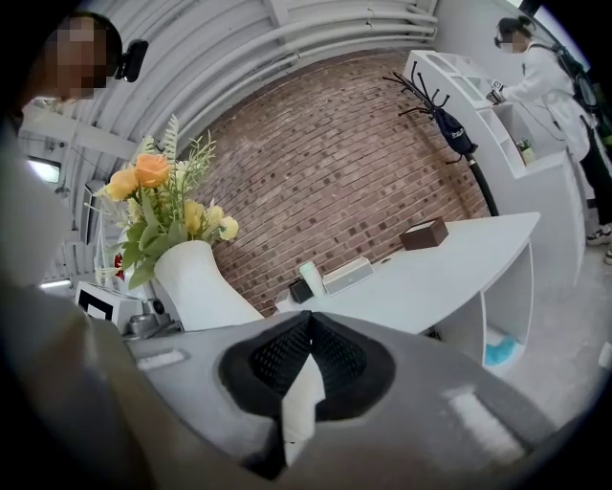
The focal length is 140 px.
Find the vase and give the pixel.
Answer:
[197, 281]

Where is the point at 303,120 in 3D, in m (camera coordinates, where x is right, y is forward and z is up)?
(-0.030, 0.909, 0.937)

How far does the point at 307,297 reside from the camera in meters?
0.827

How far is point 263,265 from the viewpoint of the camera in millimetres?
1001

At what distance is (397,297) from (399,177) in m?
0.795

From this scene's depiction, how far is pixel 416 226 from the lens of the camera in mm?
712

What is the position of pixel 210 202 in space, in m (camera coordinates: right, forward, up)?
(-0.826, 1.078, 0.345)

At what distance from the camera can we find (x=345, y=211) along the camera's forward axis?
888mm

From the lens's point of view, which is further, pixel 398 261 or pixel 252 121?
pixel 252 121

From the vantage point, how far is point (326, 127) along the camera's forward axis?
88.2 centimetres

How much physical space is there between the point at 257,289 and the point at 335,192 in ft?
2.875

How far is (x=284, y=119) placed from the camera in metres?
0.935

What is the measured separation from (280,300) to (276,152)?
1.031 meters

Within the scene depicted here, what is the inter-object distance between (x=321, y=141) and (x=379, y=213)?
0.641m

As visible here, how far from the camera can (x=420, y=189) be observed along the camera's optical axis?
787 millimetres

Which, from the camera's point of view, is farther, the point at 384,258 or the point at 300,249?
the point at 300,249

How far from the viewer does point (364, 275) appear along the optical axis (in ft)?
2.225

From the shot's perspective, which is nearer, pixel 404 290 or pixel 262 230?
pixel 404 290
